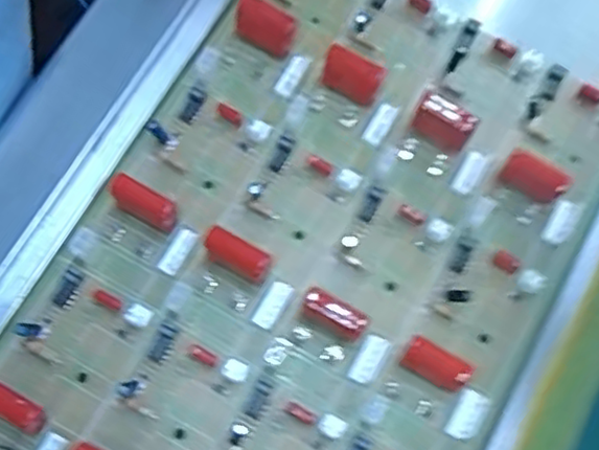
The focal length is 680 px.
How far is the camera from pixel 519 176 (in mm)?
302

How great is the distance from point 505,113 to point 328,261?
111mm

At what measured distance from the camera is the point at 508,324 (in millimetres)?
287

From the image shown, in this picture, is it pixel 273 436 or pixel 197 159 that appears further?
pixel 197 159

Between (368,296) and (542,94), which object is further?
(542,94)

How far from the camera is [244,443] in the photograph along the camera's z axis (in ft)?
0.84

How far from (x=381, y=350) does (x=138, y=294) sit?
103mm

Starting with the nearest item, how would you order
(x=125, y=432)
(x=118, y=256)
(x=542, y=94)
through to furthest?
(x=125, y=432) → (x=118, y=256) → (x=542, y=94)

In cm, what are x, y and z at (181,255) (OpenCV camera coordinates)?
(-4.9, 1.4, 28.3)

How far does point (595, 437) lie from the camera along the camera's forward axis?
26.0 centimetres

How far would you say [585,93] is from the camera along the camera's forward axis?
0.33m

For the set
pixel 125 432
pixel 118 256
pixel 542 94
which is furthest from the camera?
pixel 542 94

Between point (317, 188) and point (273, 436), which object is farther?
point (317, 188)

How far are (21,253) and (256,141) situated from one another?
0.359ft

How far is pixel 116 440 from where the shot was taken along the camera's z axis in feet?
0.84

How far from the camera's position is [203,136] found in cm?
30.6

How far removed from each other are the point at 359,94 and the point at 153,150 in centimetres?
9.4

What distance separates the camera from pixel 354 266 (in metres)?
0.29

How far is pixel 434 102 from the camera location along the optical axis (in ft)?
0.99

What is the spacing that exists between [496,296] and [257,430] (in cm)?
11.7

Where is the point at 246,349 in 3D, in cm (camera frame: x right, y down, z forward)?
(-2.2, 5.1, 27.3)

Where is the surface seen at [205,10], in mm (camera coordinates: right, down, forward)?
(-43, -94, 326)

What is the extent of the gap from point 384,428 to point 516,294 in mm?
83
